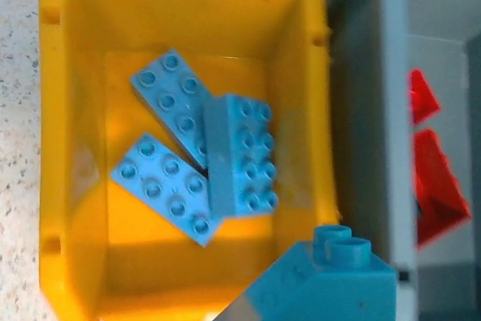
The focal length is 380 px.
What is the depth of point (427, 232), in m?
0.25
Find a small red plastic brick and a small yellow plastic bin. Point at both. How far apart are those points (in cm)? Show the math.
Small red plastic brick: at (424, 104), depth ~ 24.7 cm
Small yellow plastic bin: at (123, 277), depth ~ 21.6 cm
Offset across the image ~ 21.6 cm
Depth offset = 24.7 - 21.6 = 3.1 cm
Distance = sqrt(offset across the image**2 + depth offset**2) = sqrt(21.6**2 + 3.1**2) = 21.8 cm
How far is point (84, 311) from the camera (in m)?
0.16
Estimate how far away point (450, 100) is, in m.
0.28
